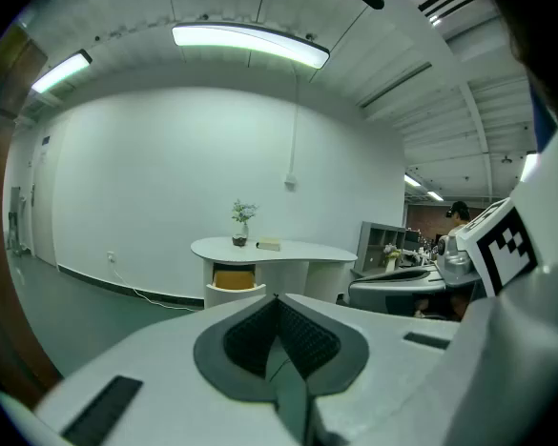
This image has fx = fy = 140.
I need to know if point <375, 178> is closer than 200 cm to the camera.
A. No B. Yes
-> B.
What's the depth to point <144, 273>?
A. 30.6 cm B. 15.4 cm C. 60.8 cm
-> C.
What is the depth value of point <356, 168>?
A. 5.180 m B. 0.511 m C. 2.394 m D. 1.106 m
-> D.
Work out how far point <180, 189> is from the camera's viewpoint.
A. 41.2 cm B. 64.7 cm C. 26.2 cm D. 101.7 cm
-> B.
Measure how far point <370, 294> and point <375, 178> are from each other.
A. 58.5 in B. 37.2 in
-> A.
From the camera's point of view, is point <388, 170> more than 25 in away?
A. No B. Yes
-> B.
